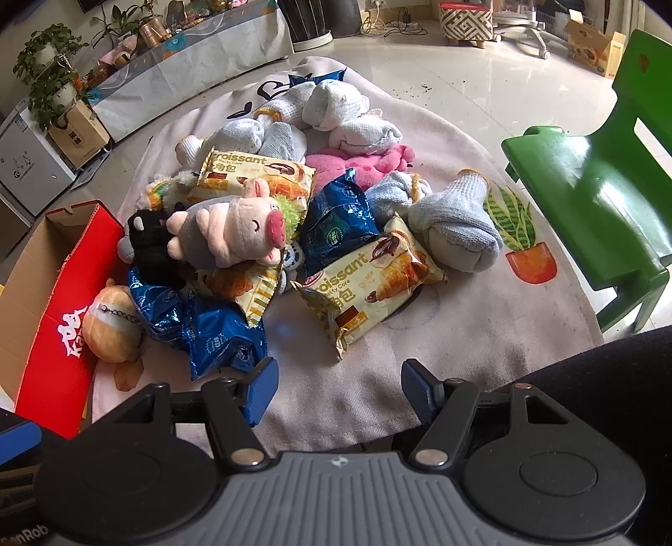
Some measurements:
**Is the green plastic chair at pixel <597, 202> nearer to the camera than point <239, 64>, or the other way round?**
green plastic chair at pixel <597, 202>

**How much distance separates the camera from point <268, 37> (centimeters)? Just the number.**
119.8

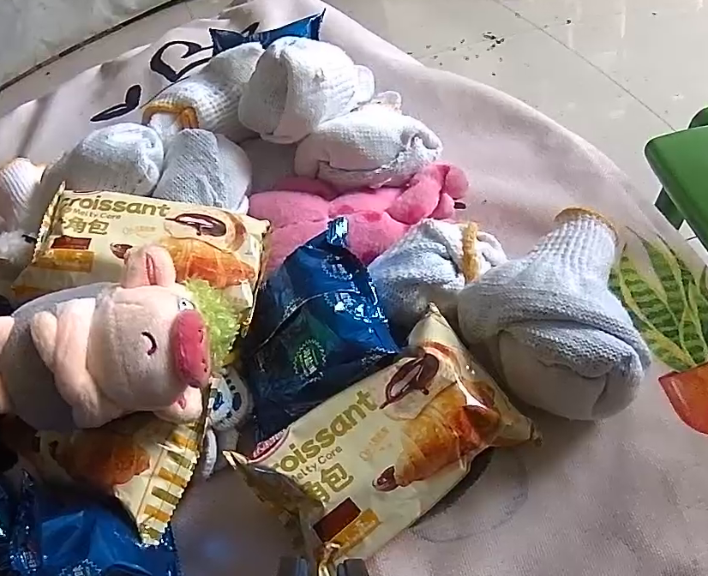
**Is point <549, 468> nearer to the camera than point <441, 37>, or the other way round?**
point <549, 468>

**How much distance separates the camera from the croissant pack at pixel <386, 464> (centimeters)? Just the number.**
24.3

